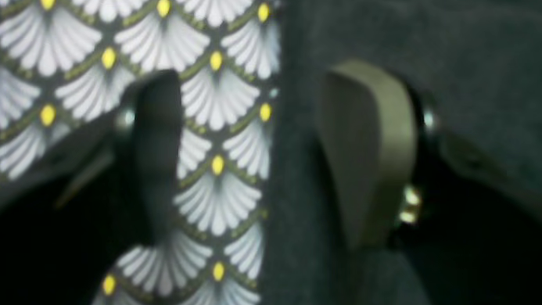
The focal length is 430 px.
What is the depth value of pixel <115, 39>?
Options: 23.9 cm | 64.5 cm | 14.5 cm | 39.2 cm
14.5 cm
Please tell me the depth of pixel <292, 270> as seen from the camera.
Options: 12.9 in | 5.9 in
5.9 in
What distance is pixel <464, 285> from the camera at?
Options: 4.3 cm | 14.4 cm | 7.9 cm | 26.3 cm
7.9 cm
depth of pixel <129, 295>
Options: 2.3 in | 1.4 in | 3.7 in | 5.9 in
5.9 in
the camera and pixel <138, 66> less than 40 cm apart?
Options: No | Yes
Yes
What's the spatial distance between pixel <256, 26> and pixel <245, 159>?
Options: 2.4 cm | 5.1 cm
5.1 cm
